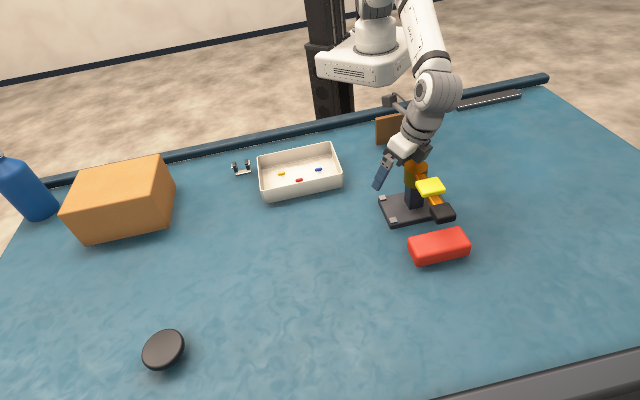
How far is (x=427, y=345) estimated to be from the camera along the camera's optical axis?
25.44 inches

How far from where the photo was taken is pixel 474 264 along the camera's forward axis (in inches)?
29.74

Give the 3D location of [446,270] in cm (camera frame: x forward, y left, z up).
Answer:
(75.3, -26.1, -14.5)

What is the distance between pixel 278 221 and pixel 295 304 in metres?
0.245

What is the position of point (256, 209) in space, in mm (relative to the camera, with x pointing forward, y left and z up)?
(961, 167, -25)

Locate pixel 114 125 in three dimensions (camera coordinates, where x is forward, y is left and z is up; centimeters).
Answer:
(327.0, 183.7, 66.6)

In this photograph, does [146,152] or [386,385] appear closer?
[386,385]

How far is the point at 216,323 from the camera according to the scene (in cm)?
73.0

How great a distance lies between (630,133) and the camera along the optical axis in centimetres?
230.4

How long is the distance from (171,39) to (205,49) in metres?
0.544

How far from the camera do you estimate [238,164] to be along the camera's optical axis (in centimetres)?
112.0

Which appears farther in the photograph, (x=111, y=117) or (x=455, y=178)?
(x=111, y=117)

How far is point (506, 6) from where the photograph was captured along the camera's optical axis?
4.213 meters

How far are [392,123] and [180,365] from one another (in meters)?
0.801

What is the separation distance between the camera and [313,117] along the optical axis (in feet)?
9.633

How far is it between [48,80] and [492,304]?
5.324 m

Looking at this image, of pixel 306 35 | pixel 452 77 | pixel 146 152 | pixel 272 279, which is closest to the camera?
pixel 452 77

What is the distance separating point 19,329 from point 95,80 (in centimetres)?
418.5

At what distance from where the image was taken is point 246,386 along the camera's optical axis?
634mm

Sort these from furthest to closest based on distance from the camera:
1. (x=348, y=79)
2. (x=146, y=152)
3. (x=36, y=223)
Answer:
(x=146, y=152) > (x=348, y=79) > (x=36, y=223)

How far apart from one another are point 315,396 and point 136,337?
38.3 cm

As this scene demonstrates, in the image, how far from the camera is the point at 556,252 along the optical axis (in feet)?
2.466
